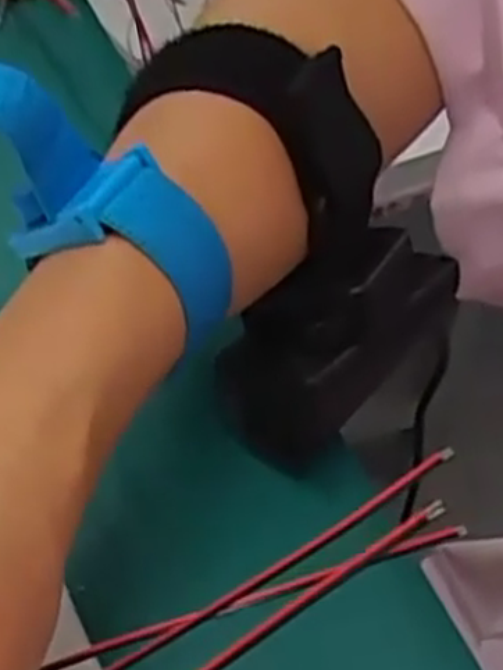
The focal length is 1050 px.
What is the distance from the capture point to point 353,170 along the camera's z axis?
0.25 m

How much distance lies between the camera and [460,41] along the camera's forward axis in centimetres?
27.6

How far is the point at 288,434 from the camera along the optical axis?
0.892ft

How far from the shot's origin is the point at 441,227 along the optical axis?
305 millimetres

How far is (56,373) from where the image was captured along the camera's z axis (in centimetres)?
19.4

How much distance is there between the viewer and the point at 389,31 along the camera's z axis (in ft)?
0.88

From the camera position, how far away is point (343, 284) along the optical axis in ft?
0.85

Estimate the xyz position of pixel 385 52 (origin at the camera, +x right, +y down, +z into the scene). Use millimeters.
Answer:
(32, -68, 272)

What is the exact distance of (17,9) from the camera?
0.44 metres

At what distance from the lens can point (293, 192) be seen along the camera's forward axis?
245 mm
